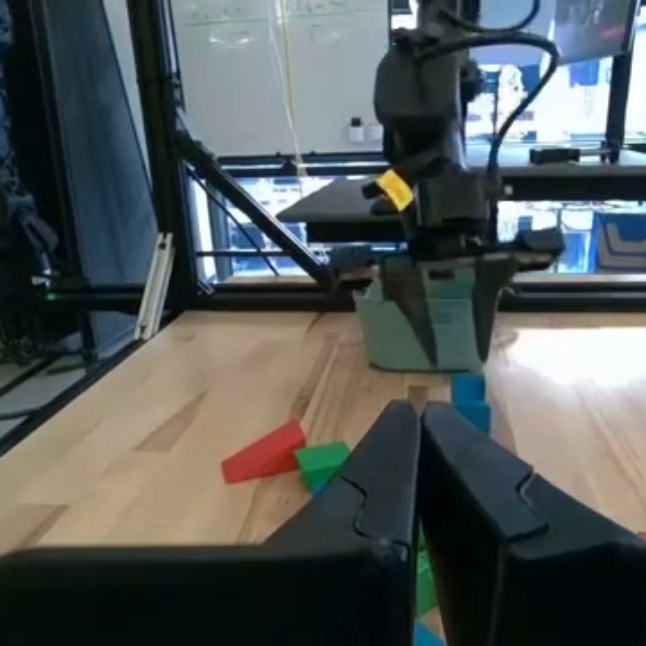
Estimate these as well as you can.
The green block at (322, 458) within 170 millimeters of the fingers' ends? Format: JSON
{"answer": false}
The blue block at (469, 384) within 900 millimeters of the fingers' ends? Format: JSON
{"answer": true}
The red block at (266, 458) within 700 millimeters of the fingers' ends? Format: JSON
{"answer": true}
